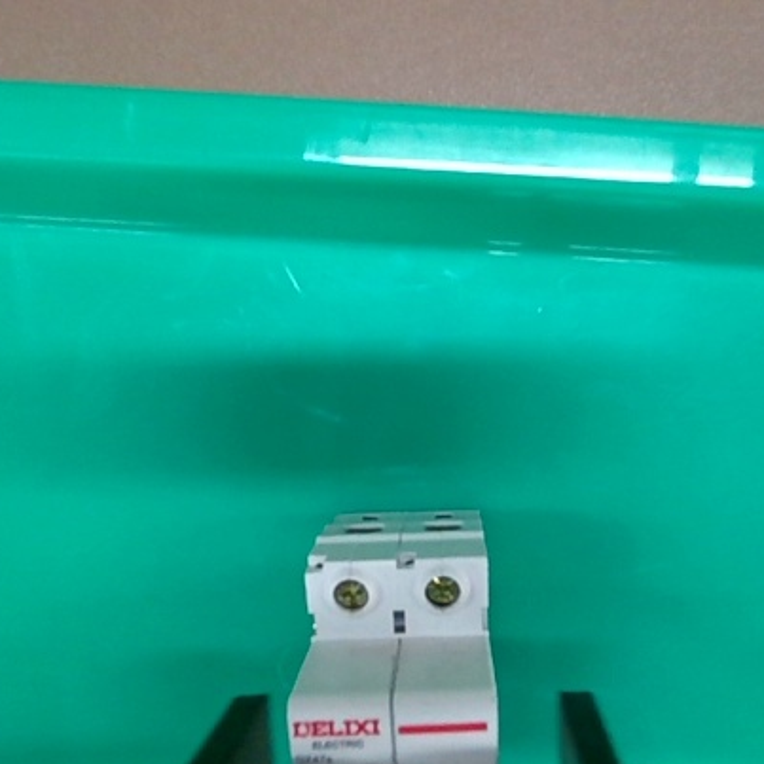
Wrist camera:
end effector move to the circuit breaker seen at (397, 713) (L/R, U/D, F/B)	Left: 0.0 cm, up: 2.1 cm, back: 3.7 cm.
